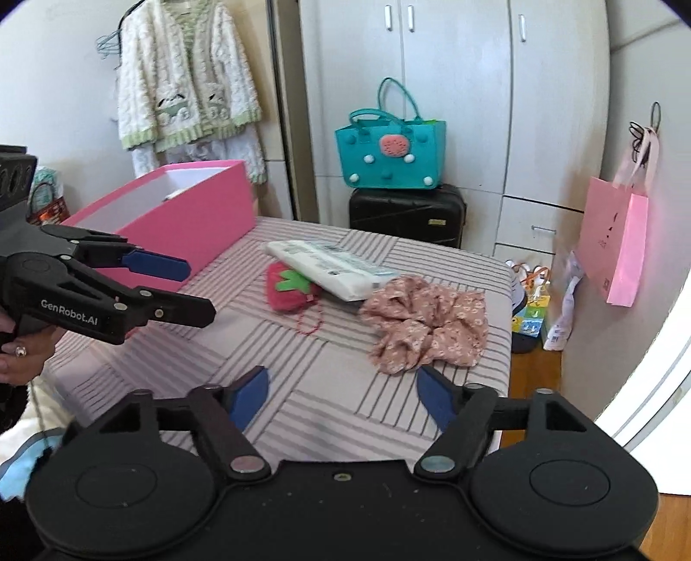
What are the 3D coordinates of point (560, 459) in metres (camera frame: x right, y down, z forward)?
(0.049, 0.036, 0.054)

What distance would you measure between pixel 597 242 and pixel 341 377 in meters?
0.782

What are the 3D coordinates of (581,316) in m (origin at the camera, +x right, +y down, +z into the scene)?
(0.792, 0.051, 0.855)

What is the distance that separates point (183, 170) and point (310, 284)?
348 millimetres

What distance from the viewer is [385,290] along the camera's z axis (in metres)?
0.245

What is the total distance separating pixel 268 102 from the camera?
43.16 inches

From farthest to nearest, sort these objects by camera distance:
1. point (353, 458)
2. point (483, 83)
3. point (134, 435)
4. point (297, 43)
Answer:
point (297, 43)
point (483, 83)
point (353, 458)
point (134, 435)

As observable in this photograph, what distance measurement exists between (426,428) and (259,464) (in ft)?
0.556

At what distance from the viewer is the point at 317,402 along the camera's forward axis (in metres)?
0.228

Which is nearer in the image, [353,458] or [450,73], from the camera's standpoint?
[353,458]

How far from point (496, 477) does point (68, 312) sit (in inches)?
6.25

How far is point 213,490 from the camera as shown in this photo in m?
0.052

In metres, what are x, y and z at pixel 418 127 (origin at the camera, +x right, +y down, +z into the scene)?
(0.203, -0.464, 0.760)

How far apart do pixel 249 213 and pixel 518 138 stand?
2.815ft

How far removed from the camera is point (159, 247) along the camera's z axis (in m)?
0.309

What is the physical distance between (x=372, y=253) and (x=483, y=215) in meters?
0.798

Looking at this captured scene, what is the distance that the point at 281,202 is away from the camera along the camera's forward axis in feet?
4.564

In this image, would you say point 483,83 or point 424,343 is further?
point 483,83

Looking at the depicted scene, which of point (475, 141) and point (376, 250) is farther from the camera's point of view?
point (475, 141)

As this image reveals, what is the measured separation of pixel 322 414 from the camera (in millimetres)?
220

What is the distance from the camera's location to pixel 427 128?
2.476 ft

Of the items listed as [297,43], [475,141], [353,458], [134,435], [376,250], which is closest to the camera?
[134,435]

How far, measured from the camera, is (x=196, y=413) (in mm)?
81
